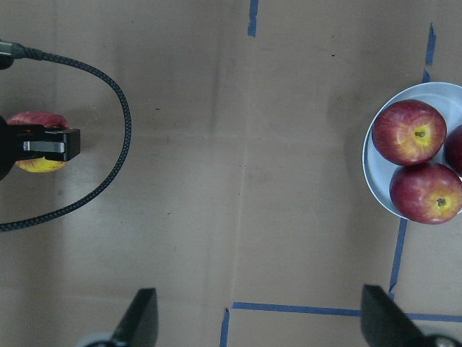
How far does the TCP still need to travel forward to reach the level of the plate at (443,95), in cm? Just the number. 29.8
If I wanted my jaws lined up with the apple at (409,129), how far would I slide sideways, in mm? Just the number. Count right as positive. +190
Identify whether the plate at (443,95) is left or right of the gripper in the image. right
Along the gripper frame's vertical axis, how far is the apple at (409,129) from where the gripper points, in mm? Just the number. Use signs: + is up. +82
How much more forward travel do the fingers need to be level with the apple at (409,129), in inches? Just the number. 9.3
